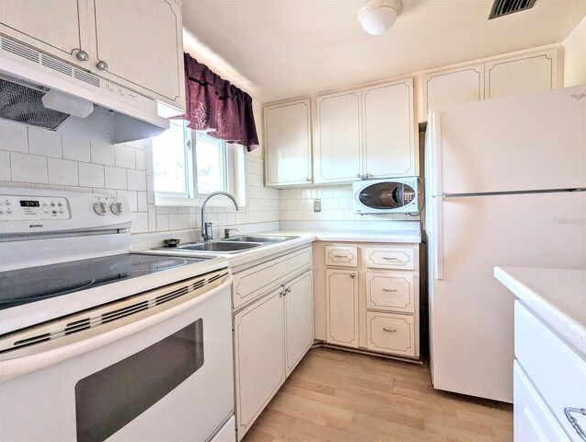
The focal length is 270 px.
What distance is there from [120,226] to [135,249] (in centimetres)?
17

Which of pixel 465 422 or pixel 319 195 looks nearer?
pixel 465 422

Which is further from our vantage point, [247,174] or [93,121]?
[247,174]

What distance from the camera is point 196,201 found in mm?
1835

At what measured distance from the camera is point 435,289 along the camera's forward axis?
1.57 metres

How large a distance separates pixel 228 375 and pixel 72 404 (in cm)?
60

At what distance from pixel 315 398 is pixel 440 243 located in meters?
1.17

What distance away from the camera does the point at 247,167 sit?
7.90 ft

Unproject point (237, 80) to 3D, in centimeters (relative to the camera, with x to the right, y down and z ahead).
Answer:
(-45, -114, 216)

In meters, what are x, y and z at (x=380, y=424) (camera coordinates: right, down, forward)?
(0.46, 1.07, 1.41)

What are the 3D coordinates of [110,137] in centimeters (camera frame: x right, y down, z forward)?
(-87, -40, 128)

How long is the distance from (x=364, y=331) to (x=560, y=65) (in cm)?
225

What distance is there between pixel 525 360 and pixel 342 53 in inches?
74.9

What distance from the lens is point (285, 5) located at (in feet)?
4.50

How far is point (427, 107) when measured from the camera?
2.06 m

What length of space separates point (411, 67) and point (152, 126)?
1899 millimetres

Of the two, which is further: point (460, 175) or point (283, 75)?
point (283, 75)

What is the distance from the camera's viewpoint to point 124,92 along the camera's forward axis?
3.34 ft

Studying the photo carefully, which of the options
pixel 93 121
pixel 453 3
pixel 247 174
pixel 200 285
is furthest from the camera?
pixel 247 174

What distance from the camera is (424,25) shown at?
1.57 metres

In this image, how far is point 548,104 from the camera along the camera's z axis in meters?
1.28

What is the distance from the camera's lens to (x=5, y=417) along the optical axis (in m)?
0.48

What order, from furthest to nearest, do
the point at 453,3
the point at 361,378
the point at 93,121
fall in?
the point at 361,378 > the point at 453,3 > the point at 93,121
